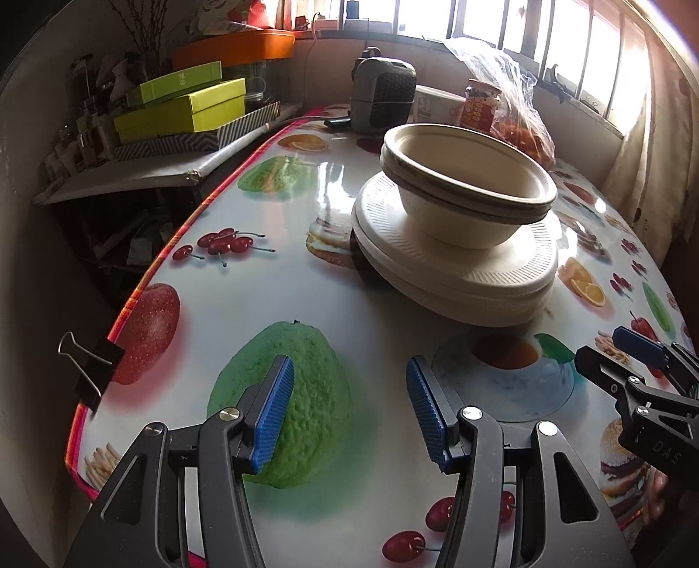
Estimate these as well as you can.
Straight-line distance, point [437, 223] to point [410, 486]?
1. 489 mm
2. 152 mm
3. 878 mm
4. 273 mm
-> 2
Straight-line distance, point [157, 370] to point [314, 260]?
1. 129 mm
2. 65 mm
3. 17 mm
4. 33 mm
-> 1
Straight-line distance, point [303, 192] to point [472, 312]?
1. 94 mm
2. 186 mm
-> 2
